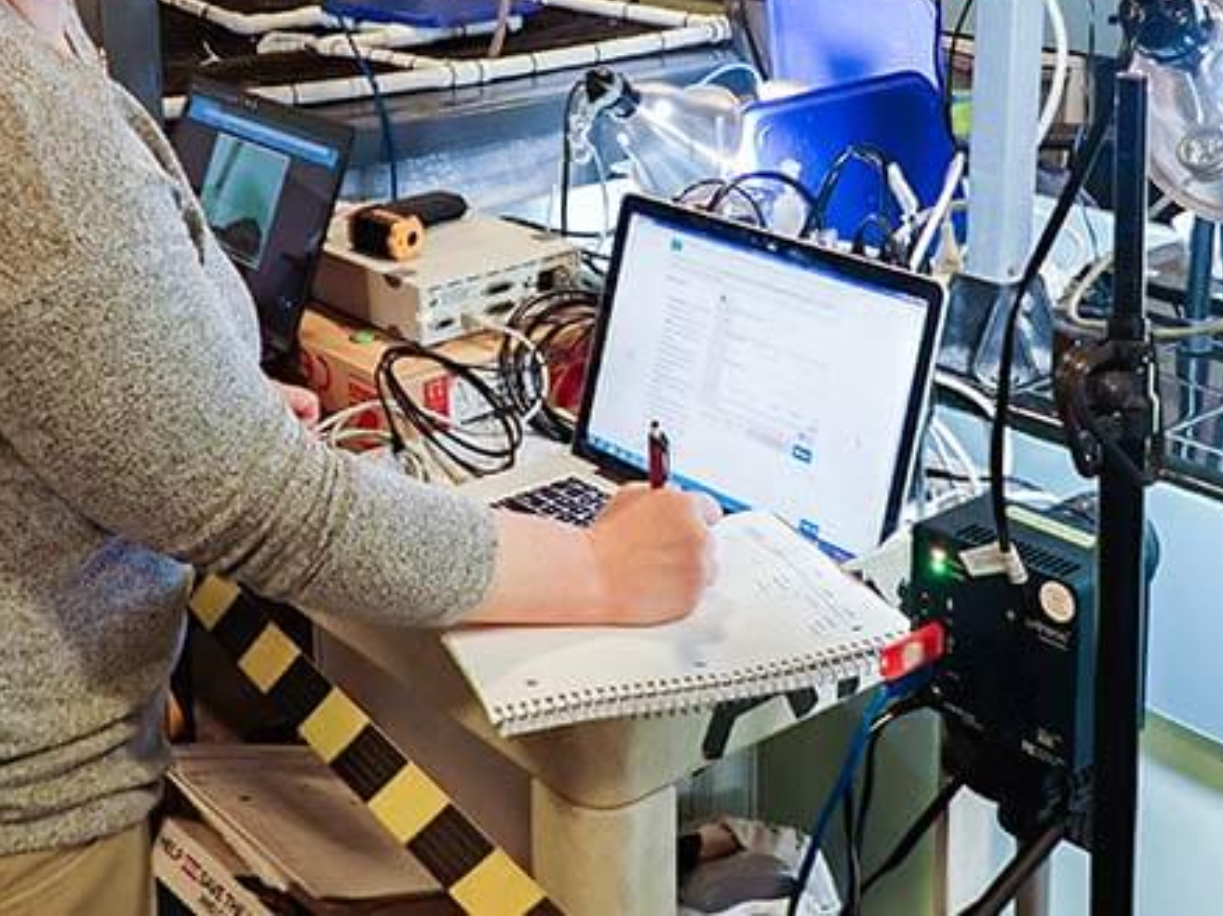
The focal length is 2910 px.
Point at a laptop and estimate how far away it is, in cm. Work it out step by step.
Location: (749, 381)
Edges: (470, 487), (928, 375)
Size in the image = sqrt((928 - 470)^2 + (487 - 375)^2) = 471 px
Actual size ≈ 35.9 cm
Distance from the camera = focal length * actual size / size in the image = 2910 * 35.9 / 471 = 221.8 cm
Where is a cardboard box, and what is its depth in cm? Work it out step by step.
Location: (358, 358)
Edges: (300, 356), (490, 364)
Size in the image = sqrt((490 - 300)^2 + (364 - 356)^2) = 190 px
Actual size ≈ 17.1 cm
Distance from the camera = focal length * actual size / size in the image = 2910 * 17.1 / 190 = 261.9 cm
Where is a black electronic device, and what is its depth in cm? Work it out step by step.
Location: (1014, 657)
Edges: (987, 498), (1034, 833)
Size in the image = sqrt((1034 - 987)^2 + (833 - 498)^2) = 338 px
Actual size ≈ 23.0 cm
Distance from the camera = focal length * actual size / size in the image = 2910 * 23.0 / 338 = 198.0 cm
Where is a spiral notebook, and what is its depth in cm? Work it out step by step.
Location: (696, 652)
Edges: (473, 685), (886, 601)
Size in the image = sqrt((886 - 473)^2 + (685 - 601)^2) = 421 px
Actual size ≈ 27.9 cm
Distance from the camera = focal length * actual size / size in the image = 2910 * 27.9 / 421 = 192.8 cm
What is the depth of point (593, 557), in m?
1.965
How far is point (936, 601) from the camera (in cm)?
200.3
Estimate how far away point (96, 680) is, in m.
1.923
